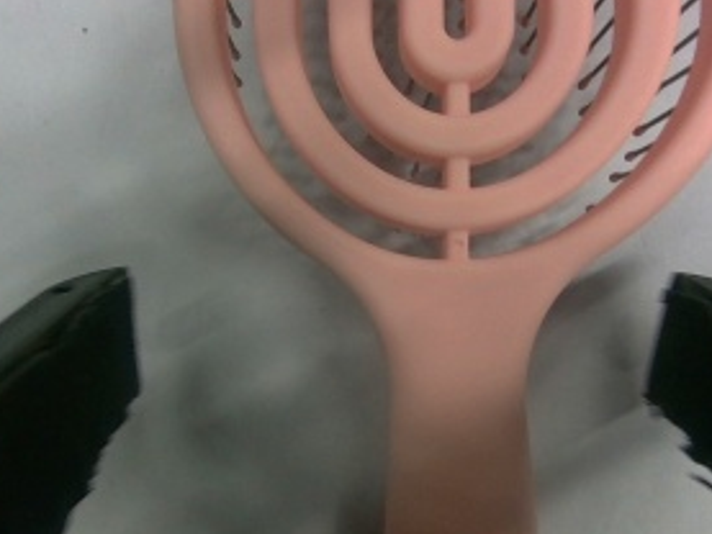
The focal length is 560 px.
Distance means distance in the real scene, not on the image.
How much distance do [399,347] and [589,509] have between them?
2.12 inches

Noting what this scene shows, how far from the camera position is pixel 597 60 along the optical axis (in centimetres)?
10.1

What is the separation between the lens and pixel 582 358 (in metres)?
0.102

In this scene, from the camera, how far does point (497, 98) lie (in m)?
0.102

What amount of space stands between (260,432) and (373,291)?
4.4 centimetres

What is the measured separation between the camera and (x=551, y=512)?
0.102m

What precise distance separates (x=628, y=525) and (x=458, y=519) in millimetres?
43

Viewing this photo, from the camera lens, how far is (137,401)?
4.22 inches

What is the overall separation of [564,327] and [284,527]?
0.212 ft

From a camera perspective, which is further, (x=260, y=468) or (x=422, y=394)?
(x=260, y=468)

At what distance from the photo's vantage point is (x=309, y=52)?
104 millimetres

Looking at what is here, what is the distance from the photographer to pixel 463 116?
73 millimetres

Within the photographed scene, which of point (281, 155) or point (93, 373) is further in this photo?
point (281, 155)

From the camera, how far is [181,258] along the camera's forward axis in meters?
0.107

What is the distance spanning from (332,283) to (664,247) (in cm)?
6.0

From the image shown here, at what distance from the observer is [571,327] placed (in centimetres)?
10.2

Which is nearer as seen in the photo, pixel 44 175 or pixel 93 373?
pixel 93 373

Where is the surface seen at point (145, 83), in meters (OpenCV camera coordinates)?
(-0.041, -0.036, 0.108)

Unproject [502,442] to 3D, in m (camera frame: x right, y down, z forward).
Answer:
(0.021, 0.025, 0.078)

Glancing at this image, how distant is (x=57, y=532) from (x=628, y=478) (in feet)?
0.305

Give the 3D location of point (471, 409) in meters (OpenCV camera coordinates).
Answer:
(0.016, 0.020, 0.079)
